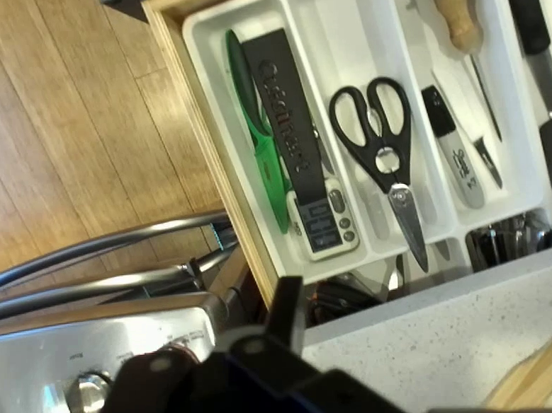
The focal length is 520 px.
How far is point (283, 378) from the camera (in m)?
0.101
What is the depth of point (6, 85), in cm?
123.3
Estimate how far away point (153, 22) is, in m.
0.452
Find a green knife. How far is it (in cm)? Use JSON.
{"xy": [277, 185], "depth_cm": 53.8}
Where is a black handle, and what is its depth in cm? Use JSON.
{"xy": [526, 15], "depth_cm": 50.3}
